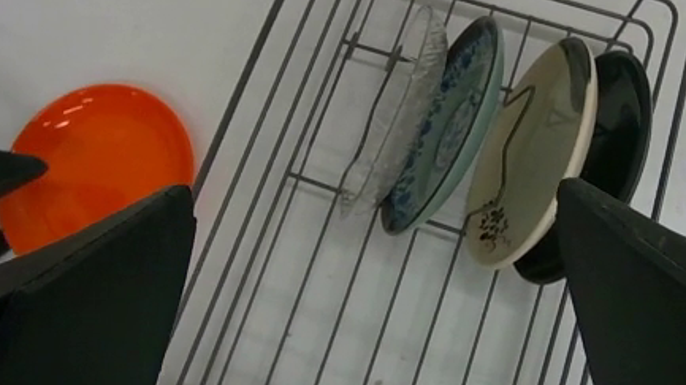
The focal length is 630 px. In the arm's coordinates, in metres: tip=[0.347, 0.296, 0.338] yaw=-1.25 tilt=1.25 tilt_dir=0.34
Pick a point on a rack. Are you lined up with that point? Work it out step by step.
Rack: at (346, 354)
Where the gripper would land, going straight down: (422, 305)
Error right in the image ≈ -0.054 m
Error up in the image ≈ -0.032 m
Image right, in the arm's axes = (cos(yaw), sin(yaw)) = (cos(-1.25), sin(-1.25)) = (0.315, -0.949)
Image up, in the arm's axes = (-sin(yaw), cos(yaw)) = (0.949, 0.315)
Move = error right · image right + error up · image up = -0.054 · (0.315, -0.949) + (-0.032) · (0.949, 0.315) = (-0.047, 0.041) m
Goal = tip + move = (0.347, 0.296) + (-0.047, 0.041) = (0.300, 0.337) m
Length of the move = √((-0.047)² + 0.041²) = 0.062 m
Lined up (within 0.02 m)? 0.062 ≥ 0.02, so no
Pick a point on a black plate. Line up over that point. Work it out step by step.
Black plate: at (620, 144)
Where the gripper would land, going straight down: (422, 305)
Error right in the image ≈ 0.111 m
Error up in the image ≈ 0.067 m
Image right, in the arm's axes = (cos(yaw), sin(yaw)) = (cos(-1.25), sin(-1.25)) = (0.315, -0.949)
Image up, in the arm's axes = (-sin(yaw), cos(yaw)) = (0.949, 0.315)
Move = error right · image right + error up · image up = 0.111 · (0.315, -0.949) + 0.067 · (0.949, 0.315) = (0.099, -0.084) m
Goal = tip + move = (0.347, 0.296) + (0.099, -0.084) = (0.446, 0.212) m
Length of the move = √(0.099² + (-0.084)²) = 0.130 m
Already lined up (within 0.02 m)? 0.130 ≥ 0.02, so no
